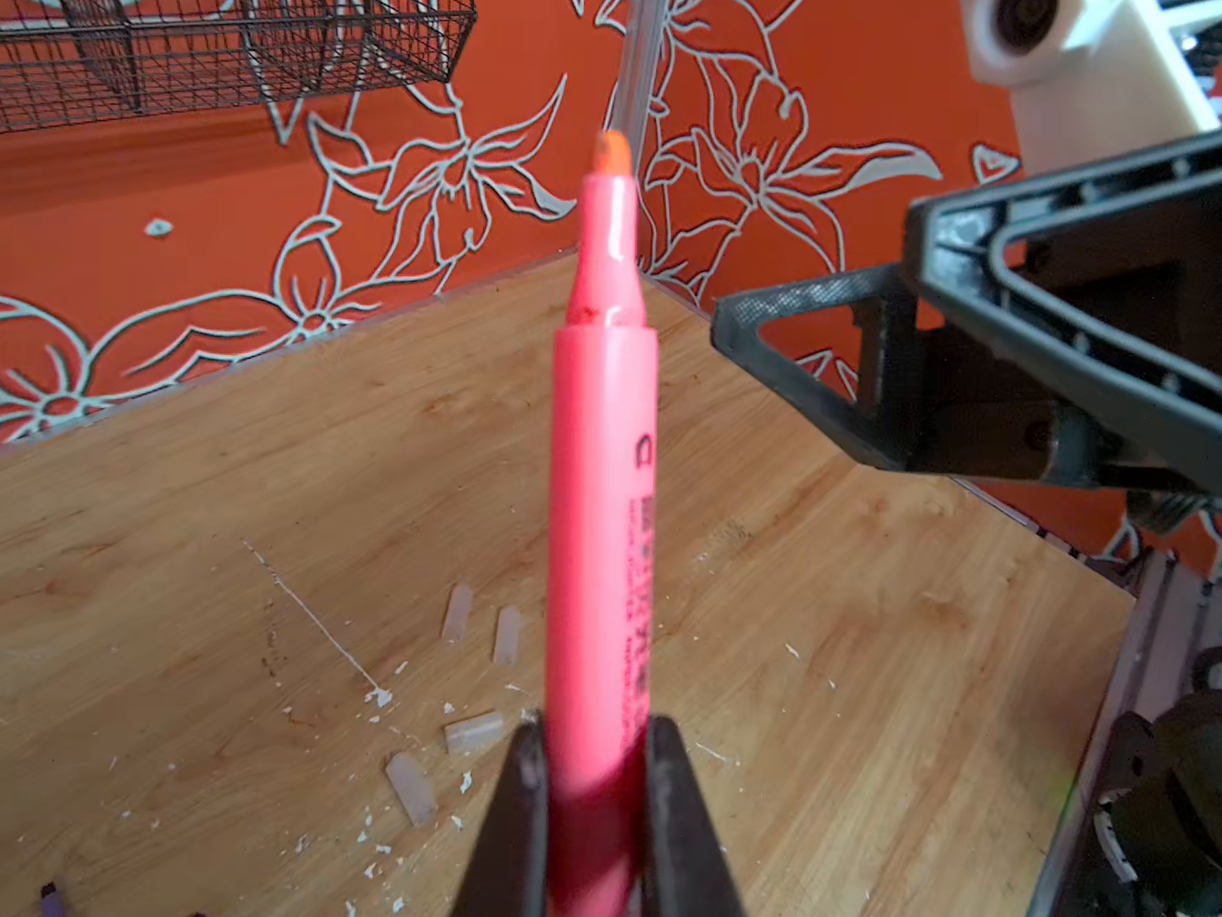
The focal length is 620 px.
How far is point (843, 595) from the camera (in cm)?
51.3
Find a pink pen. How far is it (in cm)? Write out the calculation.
Pixel: (609, 352)
Opposite edges: (550, 552), (653, 554)
Size in pixels = √((653 - 550)² + (554 - 552)²) = 103 px
Actual size ≈ 1.4 cm
Depth = focal length × actual size / size in pixels = 620 × 1.4 / 103 = 8.4 cm
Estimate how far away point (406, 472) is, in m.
0.550
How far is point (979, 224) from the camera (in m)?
0.109
